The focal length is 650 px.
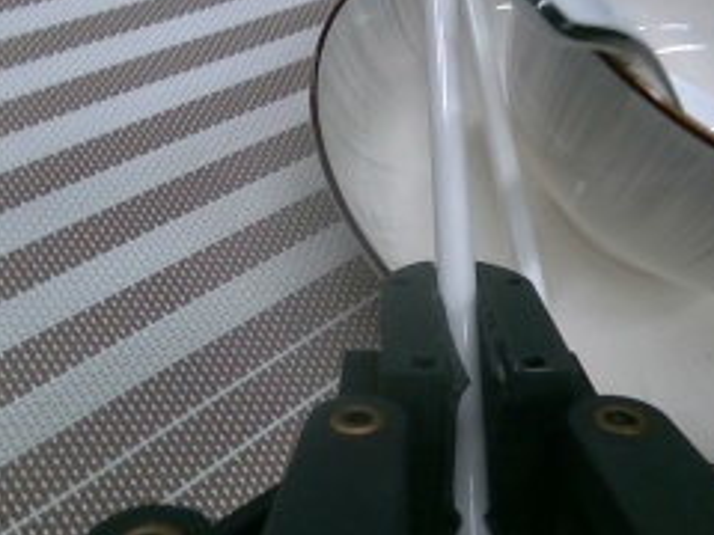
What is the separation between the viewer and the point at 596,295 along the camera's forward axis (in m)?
0.17

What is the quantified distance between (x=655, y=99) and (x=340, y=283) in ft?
0.28

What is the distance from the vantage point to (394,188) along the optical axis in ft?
0.56

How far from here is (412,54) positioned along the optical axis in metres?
0.20

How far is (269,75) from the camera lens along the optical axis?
20.0 cm

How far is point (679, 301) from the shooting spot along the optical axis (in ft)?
0.56

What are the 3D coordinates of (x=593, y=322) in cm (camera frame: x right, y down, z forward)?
(6.1, 1.4, 16.2)

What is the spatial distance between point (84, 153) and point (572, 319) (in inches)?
5.26

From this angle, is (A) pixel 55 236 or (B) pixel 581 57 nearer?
(B) pixel 581 57

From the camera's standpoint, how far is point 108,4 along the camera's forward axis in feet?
0.67

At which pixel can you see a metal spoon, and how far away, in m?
(578, 16), 0.088 m

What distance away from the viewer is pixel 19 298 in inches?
5.84

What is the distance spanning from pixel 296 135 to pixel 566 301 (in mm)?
89

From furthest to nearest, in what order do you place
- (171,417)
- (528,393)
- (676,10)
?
(676,10)
(171,417)
(528,393)

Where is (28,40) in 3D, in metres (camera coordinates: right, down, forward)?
(-0.094, -0.065, 0.191)

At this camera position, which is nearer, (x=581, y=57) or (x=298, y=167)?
(x=581, y=57)

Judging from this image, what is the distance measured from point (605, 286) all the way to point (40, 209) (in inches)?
5.70

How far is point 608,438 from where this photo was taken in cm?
6.7

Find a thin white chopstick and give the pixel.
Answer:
(444, 99)
